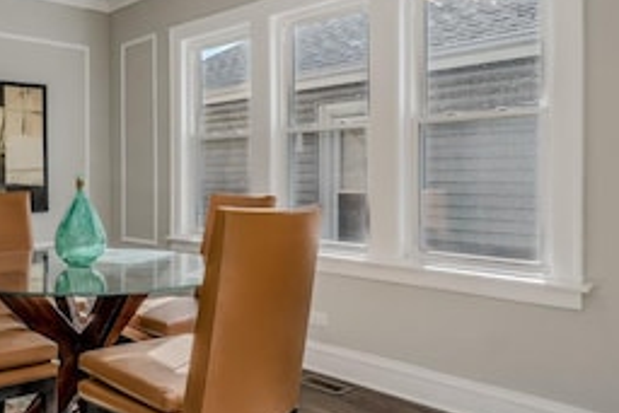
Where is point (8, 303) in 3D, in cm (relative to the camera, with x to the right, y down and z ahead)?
(-112, 36, 225)

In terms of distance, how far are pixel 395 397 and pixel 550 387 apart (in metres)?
0.73

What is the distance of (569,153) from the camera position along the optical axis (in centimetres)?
291

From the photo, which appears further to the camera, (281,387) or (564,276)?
(564,276)

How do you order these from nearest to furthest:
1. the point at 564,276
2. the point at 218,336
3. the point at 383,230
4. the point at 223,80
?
the point at 218,336 < the point at 564,276 < the point at 383,230 < the point at 223,80

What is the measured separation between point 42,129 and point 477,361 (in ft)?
10.9

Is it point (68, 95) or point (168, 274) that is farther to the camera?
point (68, 95)

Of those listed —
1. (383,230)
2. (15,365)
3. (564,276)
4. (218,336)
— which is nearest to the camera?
(218,336)

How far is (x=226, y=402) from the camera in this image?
5.54 feet

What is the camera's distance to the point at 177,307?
2888 mm

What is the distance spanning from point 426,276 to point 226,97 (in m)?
1.85

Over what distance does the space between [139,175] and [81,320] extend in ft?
8.50

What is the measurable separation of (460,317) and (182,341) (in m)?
1.51

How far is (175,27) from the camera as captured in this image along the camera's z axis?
4.49 m

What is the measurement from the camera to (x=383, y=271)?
11.4 feet

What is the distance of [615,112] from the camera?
110 inches

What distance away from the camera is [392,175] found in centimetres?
342

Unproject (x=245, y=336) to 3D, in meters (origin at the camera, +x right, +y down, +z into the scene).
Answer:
(-0.18, 0.33, 1.69)

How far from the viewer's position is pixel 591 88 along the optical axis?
9.34ft

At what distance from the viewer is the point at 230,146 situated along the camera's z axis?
436 centimetres

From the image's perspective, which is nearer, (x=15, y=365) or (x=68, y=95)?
(x=15, y=365)

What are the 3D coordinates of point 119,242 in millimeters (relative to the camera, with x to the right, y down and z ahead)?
(-1549, 294, 5036)

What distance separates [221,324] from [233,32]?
2983 mm
